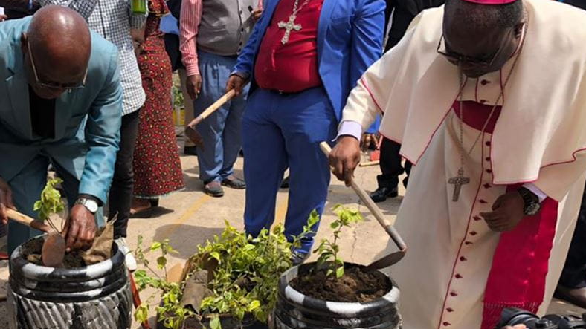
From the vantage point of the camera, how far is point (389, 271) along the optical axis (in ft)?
10.5

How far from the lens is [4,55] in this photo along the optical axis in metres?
2.86

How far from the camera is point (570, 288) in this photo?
405 centimetres

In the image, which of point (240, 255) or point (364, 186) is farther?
point (364, 186)

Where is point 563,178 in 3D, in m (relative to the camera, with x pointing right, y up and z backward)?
(1.03, -0.05, -2.57)

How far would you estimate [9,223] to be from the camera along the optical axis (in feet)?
10.9

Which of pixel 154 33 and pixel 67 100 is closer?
pixel 67 100

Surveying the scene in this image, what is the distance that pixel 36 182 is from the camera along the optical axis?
327 cm

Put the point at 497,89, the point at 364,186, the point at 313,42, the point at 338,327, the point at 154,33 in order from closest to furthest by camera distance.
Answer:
the point at 338,327
the point at 497,89
the point at 313,42
the point at 154,33
the point at 364,186

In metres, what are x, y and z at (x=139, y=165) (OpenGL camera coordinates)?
(-1.15, -0.01, -4.98)

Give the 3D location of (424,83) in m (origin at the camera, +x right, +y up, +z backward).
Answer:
(0.52, 0.32, -2.66)

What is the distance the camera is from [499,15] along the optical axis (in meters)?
2.29

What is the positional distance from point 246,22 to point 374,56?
2.18 meters

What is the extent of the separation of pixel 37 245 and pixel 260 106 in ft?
5.22

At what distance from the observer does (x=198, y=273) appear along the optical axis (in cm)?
314

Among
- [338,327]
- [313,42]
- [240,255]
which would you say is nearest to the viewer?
[338,327]

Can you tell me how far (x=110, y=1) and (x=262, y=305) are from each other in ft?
7.28

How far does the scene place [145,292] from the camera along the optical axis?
392 centimetres

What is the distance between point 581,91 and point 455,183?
0.60m

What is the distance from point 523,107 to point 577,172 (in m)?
0.36

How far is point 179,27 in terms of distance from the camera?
5.68 metres

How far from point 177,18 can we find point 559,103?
4590mm

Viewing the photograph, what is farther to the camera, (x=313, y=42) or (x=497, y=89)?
(x=313, y=42)
